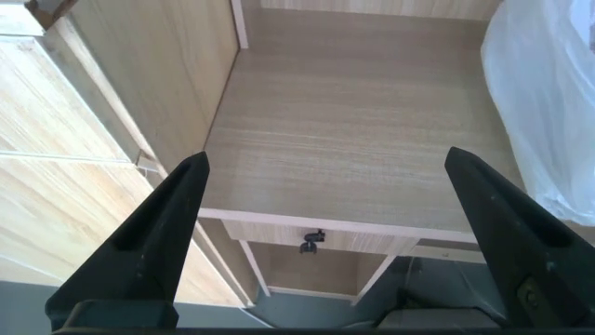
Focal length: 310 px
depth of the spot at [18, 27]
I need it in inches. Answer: 6.9
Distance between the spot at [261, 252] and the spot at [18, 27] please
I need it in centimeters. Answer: 64.5
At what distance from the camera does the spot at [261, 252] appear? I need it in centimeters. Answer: 75.6
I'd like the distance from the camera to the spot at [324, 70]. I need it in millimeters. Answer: 525
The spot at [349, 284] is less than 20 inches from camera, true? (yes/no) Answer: no
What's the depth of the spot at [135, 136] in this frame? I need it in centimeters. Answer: 27.8
